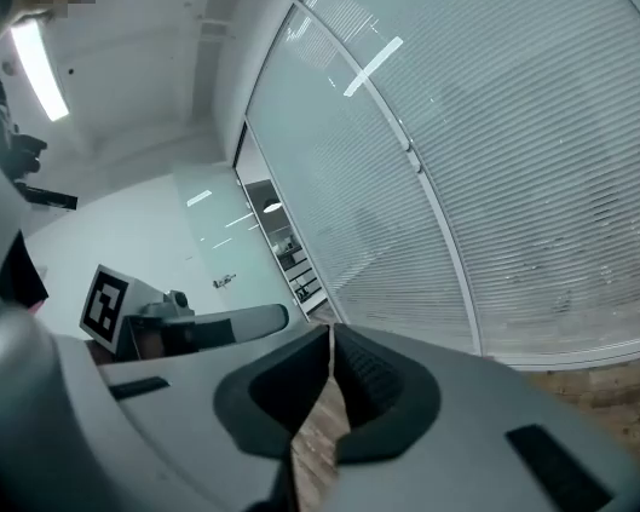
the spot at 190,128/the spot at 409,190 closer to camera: the spot at 409,190
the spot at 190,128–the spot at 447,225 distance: 334.9 cm
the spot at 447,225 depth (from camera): 63.8 cm
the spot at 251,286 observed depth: 213.7 cm
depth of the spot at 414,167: 63.0 cm
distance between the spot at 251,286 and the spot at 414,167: 206.3 cm
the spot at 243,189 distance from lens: 233.1 cm
